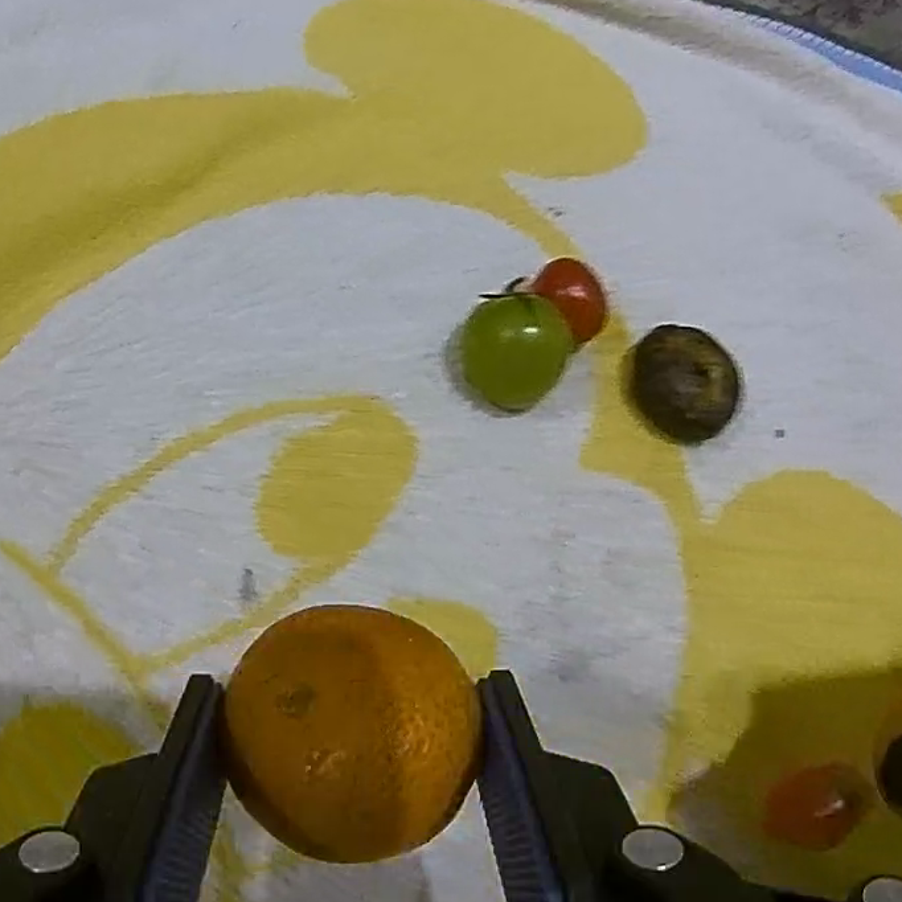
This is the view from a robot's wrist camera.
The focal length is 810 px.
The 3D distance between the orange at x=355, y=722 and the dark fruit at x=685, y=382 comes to seven inches.
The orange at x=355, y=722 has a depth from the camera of four inches.
